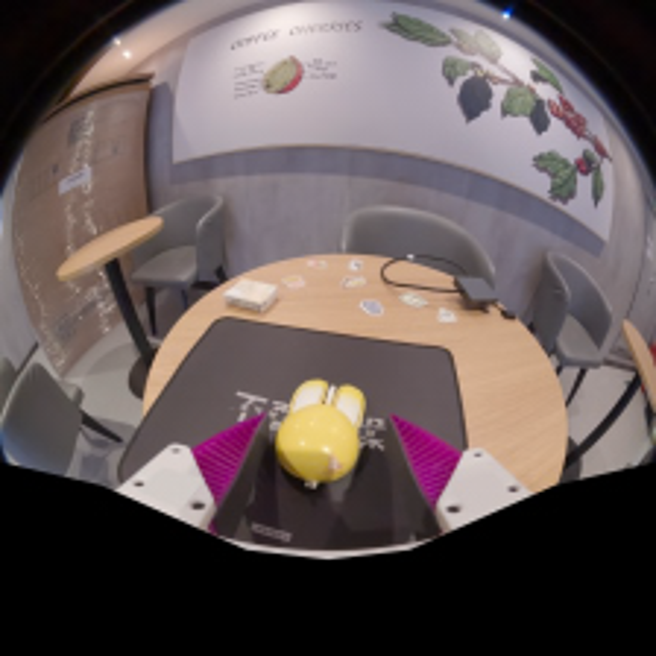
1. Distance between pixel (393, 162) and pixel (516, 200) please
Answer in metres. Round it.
0.72 metres
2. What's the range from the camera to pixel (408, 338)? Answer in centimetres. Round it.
31 centimetres
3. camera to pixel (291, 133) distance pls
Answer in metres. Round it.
1.04 metres
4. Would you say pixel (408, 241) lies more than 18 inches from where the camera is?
yes
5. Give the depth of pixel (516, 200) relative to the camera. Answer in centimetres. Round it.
96 centimetres
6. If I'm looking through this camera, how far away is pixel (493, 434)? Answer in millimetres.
198 millimetres
